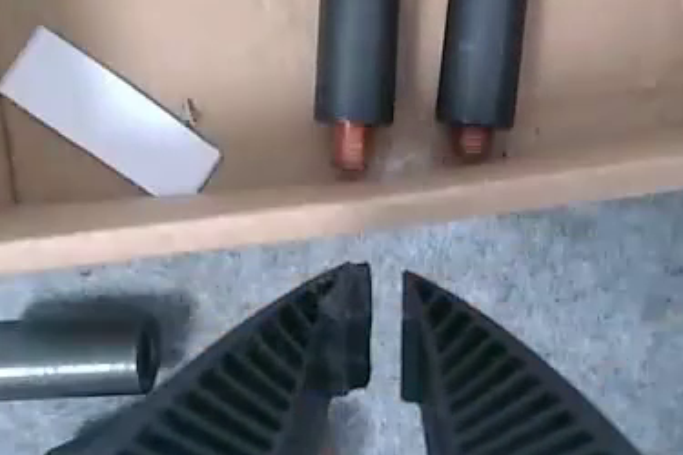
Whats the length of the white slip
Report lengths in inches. Measured along its longest side, the white slip is about 2.0 inches.
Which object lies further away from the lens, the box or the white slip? For the box versus the white slip, the deeper object is the white slip.
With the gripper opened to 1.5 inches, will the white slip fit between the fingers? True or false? true
